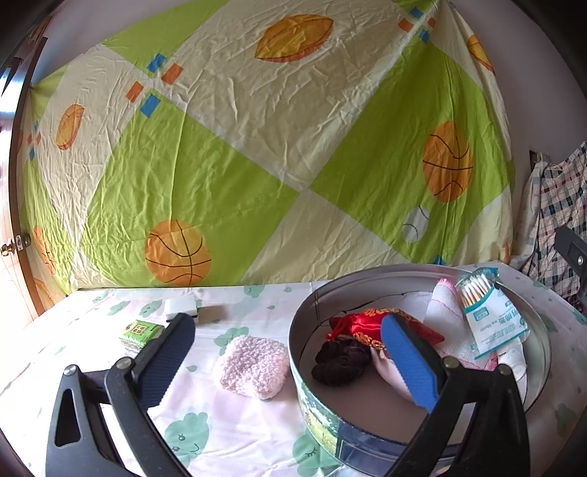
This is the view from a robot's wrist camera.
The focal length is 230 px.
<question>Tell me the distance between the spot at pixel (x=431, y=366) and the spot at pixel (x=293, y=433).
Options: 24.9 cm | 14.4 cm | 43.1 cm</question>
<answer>14.4 cm</answer>
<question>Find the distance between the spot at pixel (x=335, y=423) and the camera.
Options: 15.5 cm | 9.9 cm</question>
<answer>9.9 cm</answer>
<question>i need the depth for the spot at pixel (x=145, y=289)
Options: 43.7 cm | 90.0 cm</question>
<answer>43.7 cm</answer>
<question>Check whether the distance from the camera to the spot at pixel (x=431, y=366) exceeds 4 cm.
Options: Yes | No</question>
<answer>Yes</answer>
